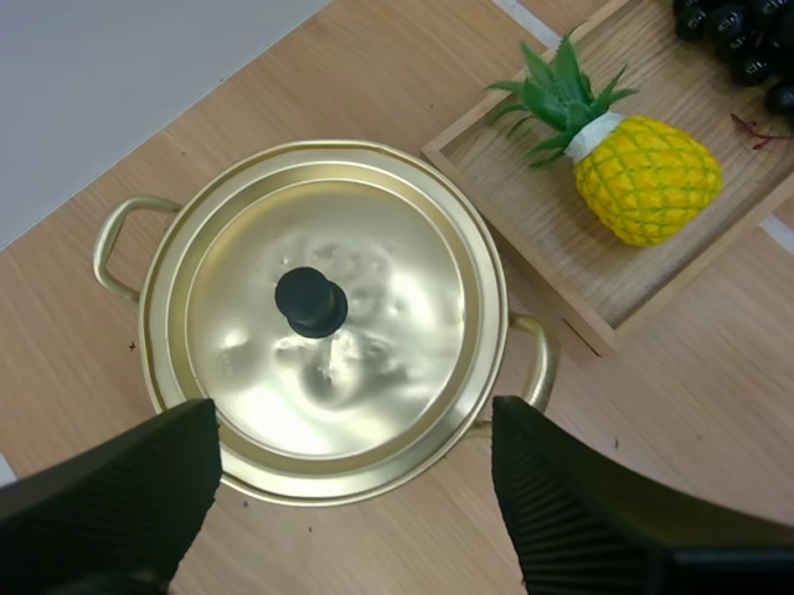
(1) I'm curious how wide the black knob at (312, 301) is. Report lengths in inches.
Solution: 0.9 in
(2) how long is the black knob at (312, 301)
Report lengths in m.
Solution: 0.034 m
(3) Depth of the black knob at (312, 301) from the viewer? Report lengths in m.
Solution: 0.195 m
